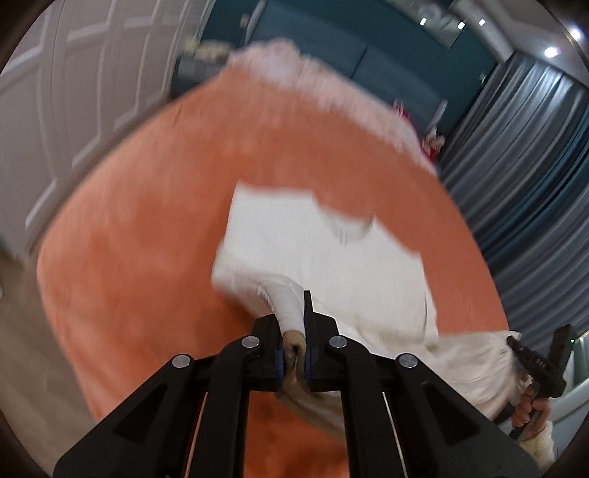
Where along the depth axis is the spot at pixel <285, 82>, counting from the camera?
1.187 metres
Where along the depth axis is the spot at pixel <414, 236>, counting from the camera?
0.740 metres
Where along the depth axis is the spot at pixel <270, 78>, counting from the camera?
1.157 metres
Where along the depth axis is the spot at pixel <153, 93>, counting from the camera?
1.171 metres
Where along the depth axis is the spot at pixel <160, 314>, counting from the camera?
0.277 metres
